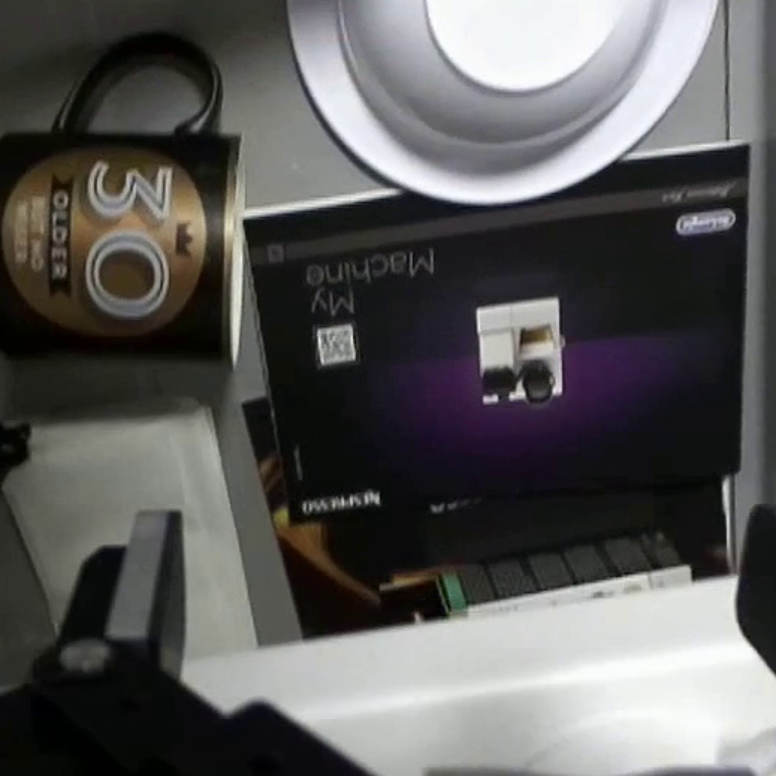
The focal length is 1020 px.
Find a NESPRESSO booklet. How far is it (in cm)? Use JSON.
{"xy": [503, 344], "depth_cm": 45.4}
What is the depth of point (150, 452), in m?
0.450
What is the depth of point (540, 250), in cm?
43.8
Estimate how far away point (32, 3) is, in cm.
40.7
